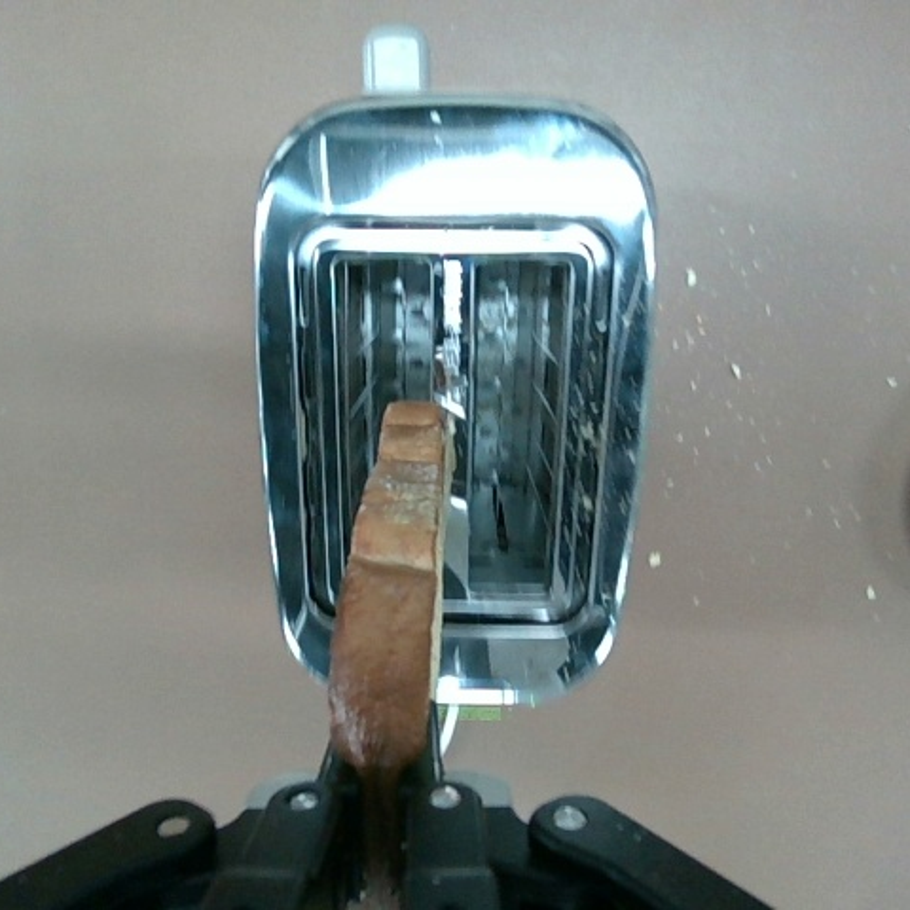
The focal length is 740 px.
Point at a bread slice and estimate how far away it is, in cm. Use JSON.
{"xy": [391, 577], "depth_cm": 13.2}
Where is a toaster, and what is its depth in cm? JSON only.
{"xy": [455, 387], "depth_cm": 28.0}
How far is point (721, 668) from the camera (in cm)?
51.9
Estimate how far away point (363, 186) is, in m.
0.258
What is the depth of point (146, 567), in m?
0.506
